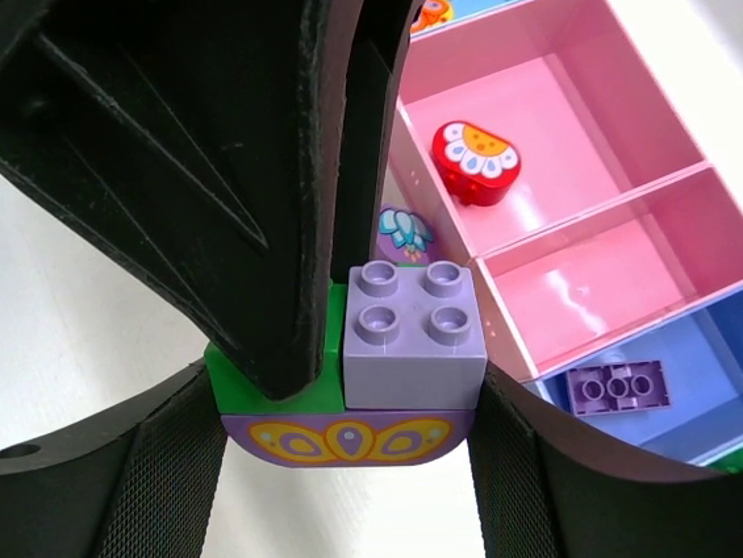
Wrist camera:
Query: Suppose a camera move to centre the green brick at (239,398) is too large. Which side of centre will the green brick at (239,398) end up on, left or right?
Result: Right.
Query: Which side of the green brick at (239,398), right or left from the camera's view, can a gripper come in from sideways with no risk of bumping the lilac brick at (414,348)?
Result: Left.
